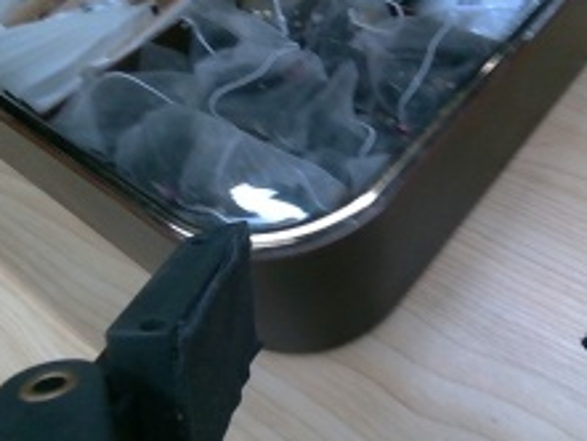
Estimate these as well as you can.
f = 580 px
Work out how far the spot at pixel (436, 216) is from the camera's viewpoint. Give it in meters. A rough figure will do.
0.19 meters
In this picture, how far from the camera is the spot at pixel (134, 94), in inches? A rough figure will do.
8 inches
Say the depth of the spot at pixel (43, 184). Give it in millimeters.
246 millimeters
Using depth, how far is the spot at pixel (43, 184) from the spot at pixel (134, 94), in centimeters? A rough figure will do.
7 centimeters
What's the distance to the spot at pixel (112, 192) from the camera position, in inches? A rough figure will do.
7 inches
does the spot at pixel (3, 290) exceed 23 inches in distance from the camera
no
